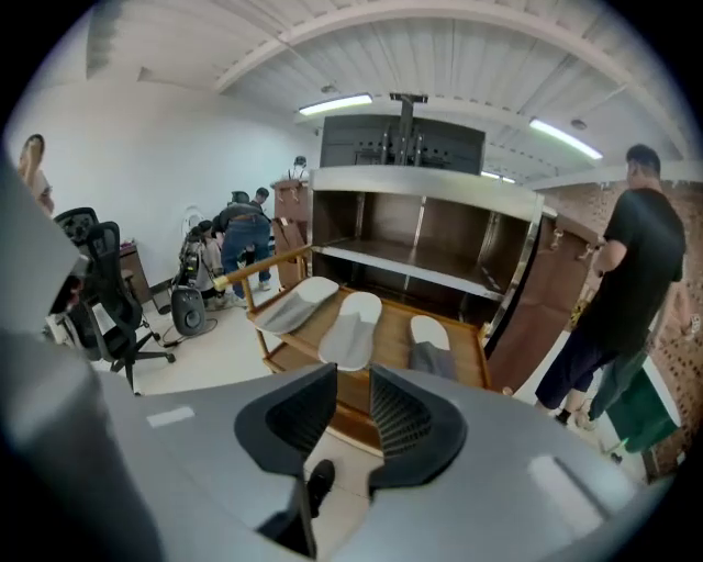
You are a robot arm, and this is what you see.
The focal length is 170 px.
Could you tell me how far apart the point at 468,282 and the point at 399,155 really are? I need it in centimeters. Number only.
97
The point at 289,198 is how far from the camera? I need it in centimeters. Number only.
68
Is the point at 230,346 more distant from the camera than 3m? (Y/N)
N.
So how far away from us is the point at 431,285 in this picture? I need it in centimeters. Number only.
94
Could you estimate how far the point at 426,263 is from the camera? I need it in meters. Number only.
0.60
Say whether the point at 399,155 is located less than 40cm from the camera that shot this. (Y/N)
N.
